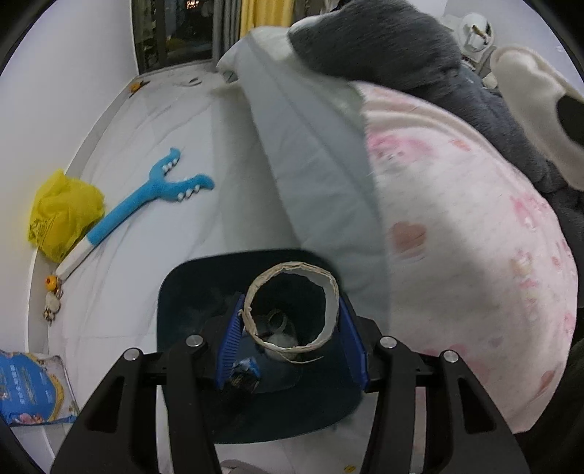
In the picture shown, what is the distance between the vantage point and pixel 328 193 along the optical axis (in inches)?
10.16

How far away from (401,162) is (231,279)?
0.26m

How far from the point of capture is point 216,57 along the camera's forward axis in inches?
47.78

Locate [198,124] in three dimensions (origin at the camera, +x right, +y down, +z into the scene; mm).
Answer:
(-425, -543, 876)

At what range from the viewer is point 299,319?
0.46 meters

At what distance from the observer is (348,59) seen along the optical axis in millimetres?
204

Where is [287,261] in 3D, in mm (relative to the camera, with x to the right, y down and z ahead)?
(-4, 24, 282)

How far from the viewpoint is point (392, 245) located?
17.1 centimetres

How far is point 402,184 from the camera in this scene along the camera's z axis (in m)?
0.17

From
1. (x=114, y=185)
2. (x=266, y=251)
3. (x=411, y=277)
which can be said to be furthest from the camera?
(x=114, y=185)

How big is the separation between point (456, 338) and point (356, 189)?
16.6cm

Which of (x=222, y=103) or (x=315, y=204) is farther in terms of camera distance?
(x=222, y=103)

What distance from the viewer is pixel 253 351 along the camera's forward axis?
44.6 cm

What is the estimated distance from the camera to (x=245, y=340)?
455 millimetres

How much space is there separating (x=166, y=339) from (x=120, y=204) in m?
0.58

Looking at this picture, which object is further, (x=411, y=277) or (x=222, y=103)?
(x=222, y=103)

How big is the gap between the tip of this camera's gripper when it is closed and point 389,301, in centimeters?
9.6

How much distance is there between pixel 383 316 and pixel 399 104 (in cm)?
21.2

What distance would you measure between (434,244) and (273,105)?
0.42 metres

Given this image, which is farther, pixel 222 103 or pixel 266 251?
pixel 222 103

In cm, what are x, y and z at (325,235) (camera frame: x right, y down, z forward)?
(4.4, -0.9, 27.9)

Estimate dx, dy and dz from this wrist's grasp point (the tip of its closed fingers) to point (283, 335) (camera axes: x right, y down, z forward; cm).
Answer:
(-1.4, 16.3, 31.9)

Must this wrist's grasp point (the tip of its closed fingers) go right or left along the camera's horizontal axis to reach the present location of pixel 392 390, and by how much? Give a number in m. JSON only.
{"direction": "right", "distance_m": 0.031}

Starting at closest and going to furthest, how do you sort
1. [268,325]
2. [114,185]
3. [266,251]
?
[266,251]
[268,325]
[114,185]

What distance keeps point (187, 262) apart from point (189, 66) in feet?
6.88

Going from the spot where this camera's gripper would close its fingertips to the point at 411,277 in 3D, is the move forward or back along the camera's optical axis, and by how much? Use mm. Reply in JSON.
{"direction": "forward", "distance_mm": 25}

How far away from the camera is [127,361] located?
0.181 feet
